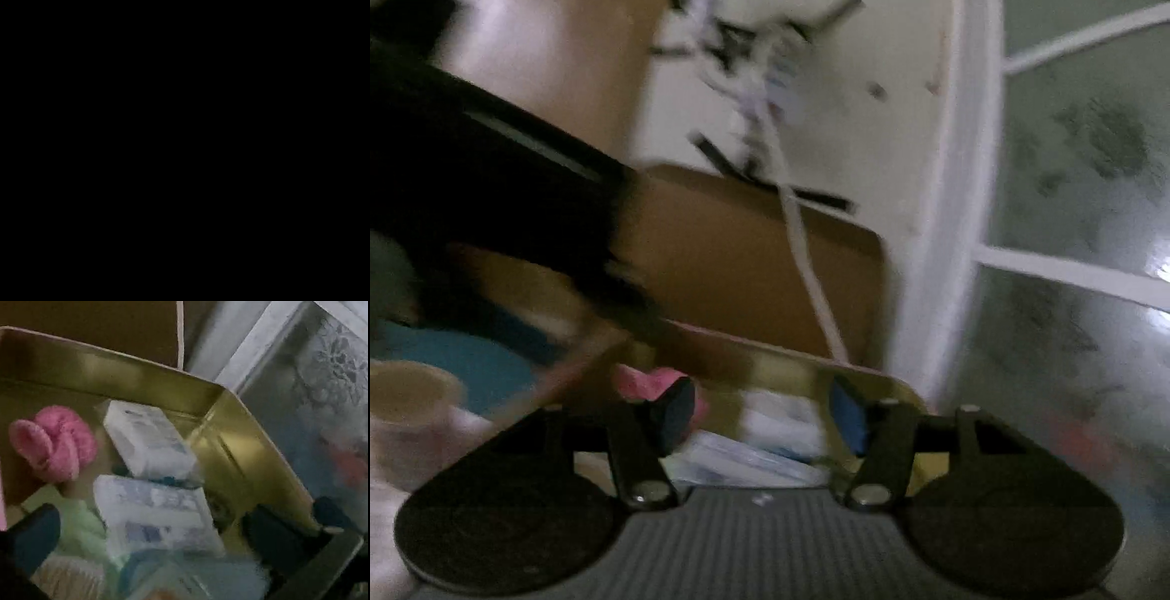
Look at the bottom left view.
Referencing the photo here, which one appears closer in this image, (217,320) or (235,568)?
(235,568)

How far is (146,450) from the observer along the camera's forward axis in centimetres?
32.1

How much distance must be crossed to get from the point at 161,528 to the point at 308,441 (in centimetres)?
28.1

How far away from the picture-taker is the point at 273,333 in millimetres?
495

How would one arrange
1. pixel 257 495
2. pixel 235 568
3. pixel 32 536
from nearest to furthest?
pixel 32 536 → pixel 235 568 → pixel 257 495

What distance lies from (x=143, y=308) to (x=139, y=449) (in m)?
0.166

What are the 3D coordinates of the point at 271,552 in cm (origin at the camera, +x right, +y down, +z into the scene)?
(2.9, 3.4, 11.7)

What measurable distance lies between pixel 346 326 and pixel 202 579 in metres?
0.362

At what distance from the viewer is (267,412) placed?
0.522 meters

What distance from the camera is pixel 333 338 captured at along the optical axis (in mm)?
444

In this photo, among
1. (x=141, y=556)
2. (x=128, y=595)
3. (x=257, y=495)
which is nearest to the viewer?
(x=128, y=595)

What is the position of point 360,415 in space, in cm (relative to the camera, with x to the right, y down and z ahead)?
(22.0, -4.0, 42.7)

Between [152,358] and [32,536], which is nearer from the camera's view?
[32,536]

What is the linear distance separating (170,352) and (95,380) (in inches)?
4.81

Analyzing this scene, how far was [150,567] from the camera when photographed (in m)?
0.237

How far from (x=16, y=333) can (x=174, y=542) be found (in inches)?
8.54

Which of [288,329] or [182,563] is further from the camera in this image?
[288,329]

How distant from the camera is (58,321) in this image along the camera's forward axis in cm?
34.4

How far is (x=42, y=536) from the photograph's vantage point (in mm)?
111

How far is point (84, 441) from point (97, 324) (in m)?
0.161

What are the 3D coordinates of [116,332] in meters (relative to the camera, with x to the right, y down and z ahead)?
(-0.074, -0.129, 0.391)

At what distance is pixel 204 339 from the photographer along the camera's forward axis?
517 mm

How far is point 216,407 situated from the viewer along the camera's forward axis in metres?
0.471
